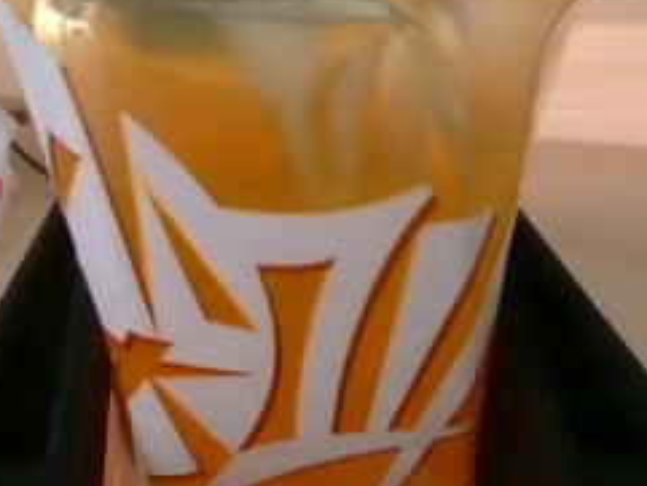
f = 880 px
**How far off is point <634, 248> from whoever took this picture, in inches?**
17.8

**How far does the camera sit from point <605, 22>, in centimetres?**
51.6

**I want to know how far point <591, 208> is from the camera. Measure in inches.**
19.3

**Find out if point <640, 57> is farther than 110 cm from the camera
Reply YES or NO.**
NO

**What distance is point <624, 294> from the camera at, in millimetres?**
423

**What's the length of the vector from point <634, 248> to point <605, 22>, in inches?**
5.6

